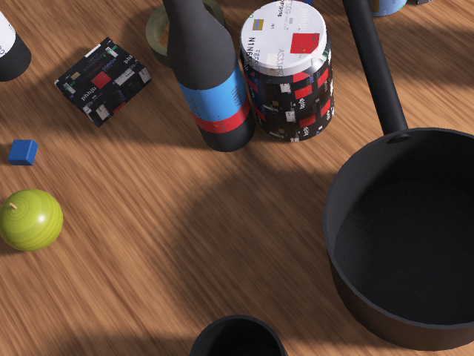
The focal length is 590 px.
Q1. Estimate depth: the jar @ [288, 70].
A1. 52.0 centimetres

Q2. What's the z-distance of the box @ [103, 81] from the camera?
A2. 67.8 centimetres

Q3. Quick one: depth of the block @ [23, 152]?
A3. 66.8 centimetres

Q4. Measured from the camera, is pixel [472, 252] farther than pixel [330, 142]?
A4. no

